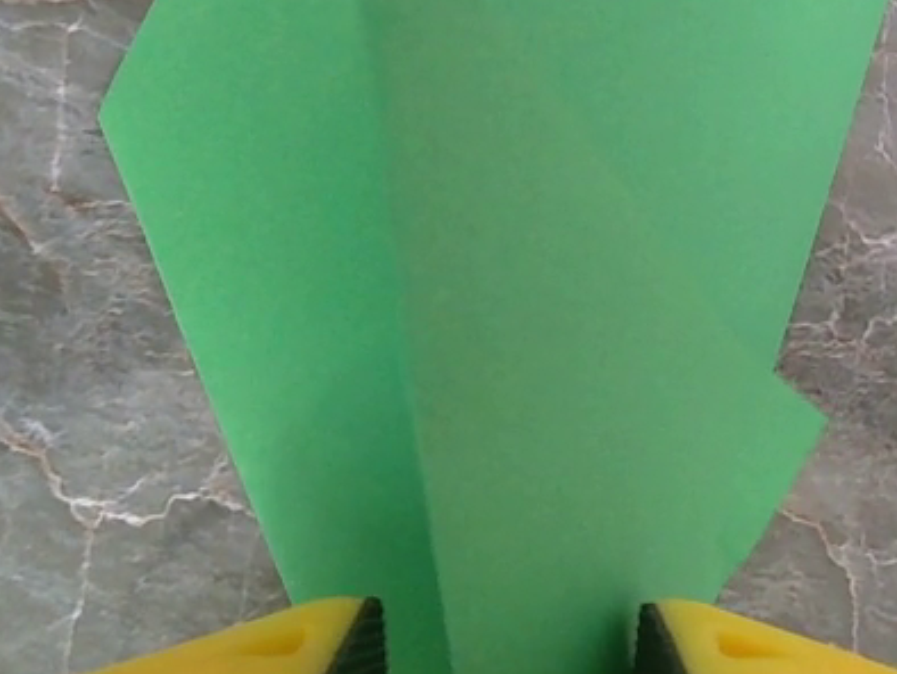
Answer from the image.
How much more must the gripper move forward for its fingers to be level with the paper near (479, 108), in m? 0.050 m ahead.
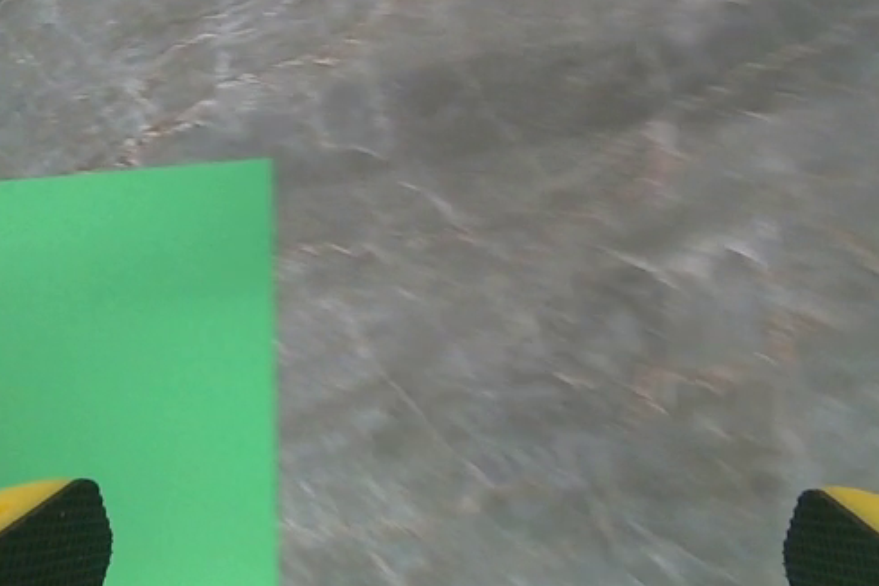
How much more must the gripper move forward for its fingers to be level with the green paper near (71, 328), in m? 0.096 m ahead.
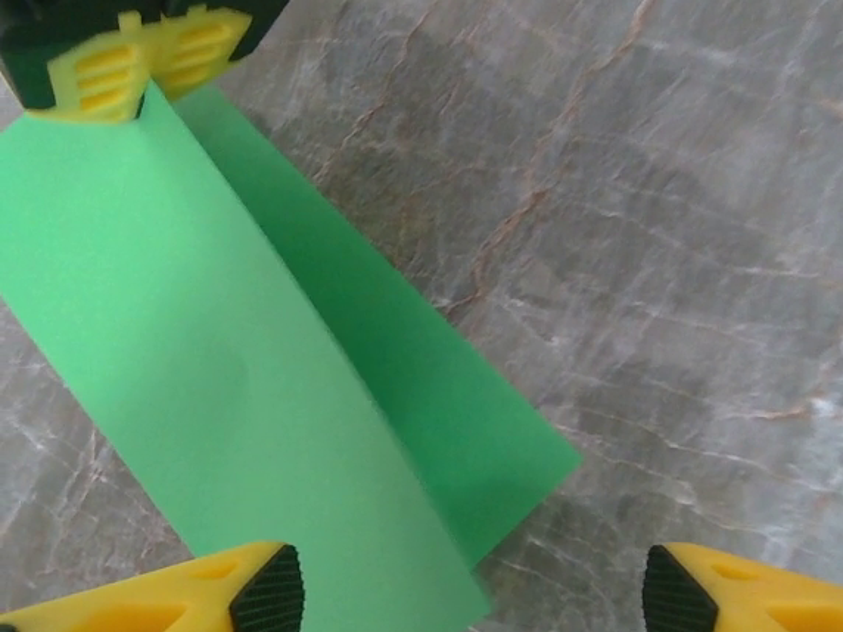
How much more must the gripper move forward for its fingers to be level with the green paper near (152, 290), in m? 0.075 m ahead.
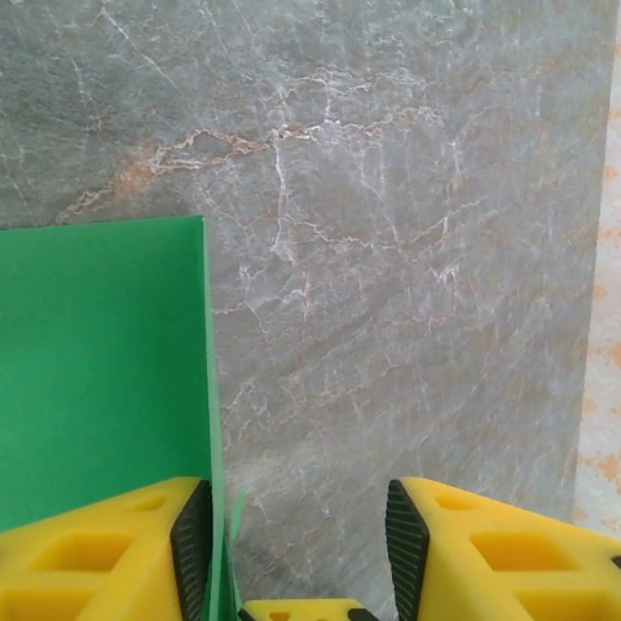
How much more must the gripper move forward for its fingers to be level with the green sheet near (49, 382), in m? 0.042 m ahead.
